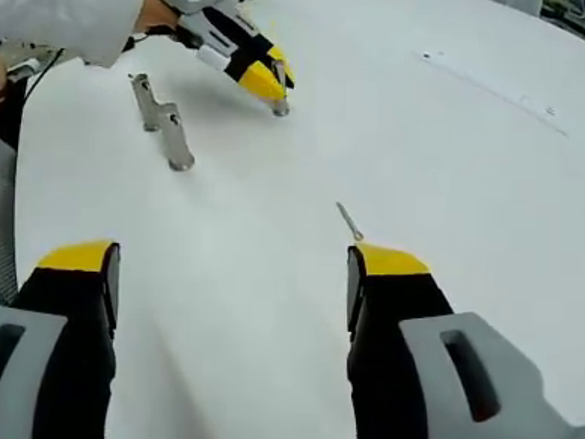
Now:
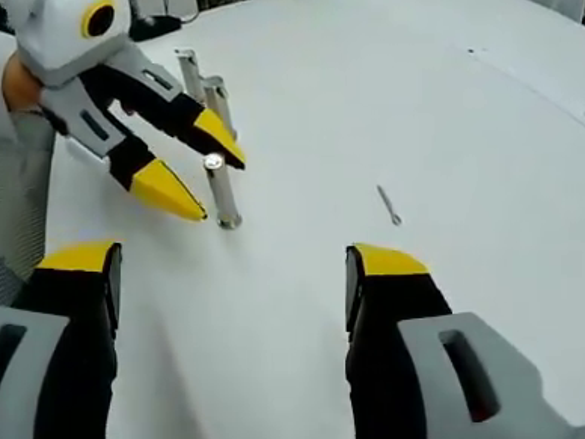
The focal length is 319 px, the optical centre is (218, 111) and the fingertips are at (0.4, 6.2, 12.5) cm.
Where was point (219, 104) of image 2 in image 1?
[173, 132]
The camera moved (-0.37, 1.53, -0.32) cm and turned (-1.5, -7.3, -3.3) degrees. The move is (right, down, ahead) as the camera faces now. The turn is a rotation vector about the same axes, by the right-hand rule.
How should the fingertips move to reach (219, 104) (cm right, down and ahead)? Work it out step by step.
Match in image 1: (173, 132)
Lens distortion: small
Without the rotation = (173, 132) rotated by (1.5, 7.3, 3.3) degrees = (213, 122)
Parallax in y = 122 - 104 = 18 px
Pixels from centre = 122 - 111 = 11 px
Depth = (focal length * move down - pixels from centre * move ahead) / parallax = (319 * 1.53 - 11 * (-0.32)) / 18 = (488.07 - (-3.52)) / 18 = 491.59 / 18 = 27.3 cm
Right of the camera = (x - centre x) * depth / focal length = (219 - 218) * 27.3 / 319 = 0.1 cm
Down from the camera = (y - centre y) * depth / focal length = (104 - 111) * 27.3 / 319 = -0.6 cm
From the fingertips = (right, down, depth) - fingertips = (0.1, -0.6, 27.3) - (0.4, 6.2, 12.5) = (-0.3, -6.8, 14.8) cm
Is that point where the fingertips would close? no
